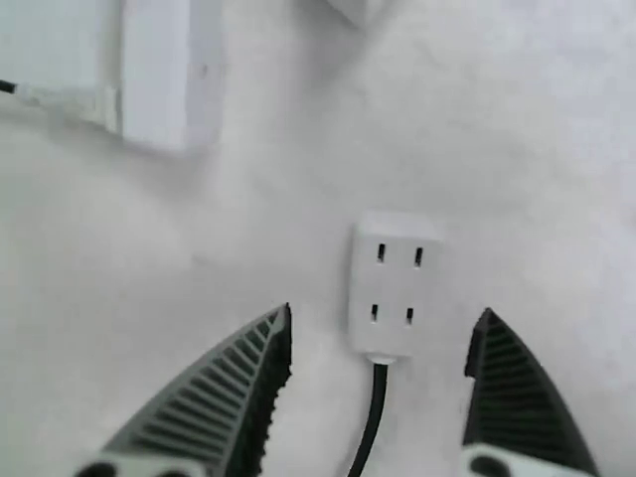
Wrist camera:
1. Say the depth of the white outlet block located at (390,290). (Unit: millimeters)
Seen from the camera, the white outlet block located at (390,290) lies at a depth of 163 mm.
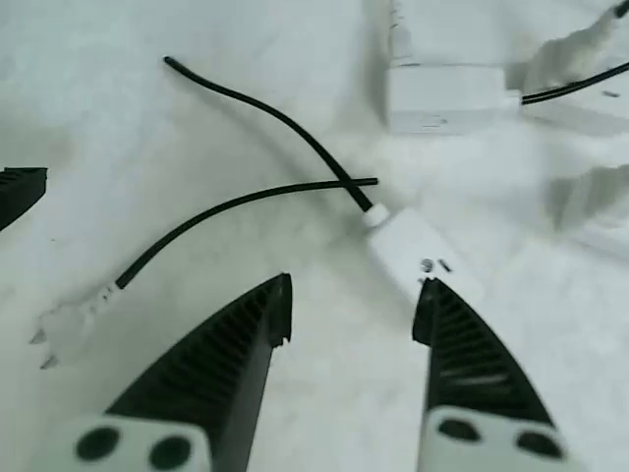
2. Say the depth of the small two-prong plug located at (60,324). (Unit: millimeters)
Seen from the camera, the small two-prong plug located at (60,324) lies at a depth of 201 mm.
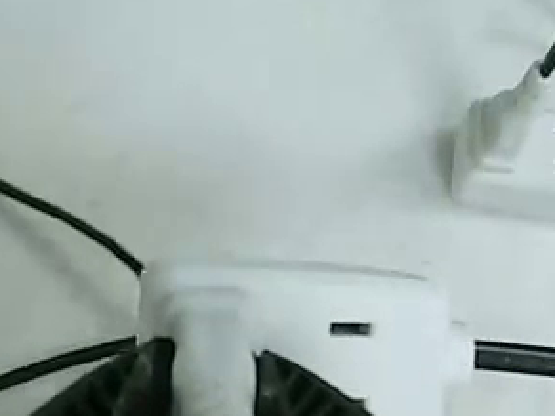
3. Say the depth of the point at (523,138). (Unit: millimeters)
Seen from the camera, the point at (523,138) lies at a depth of 266 mm.
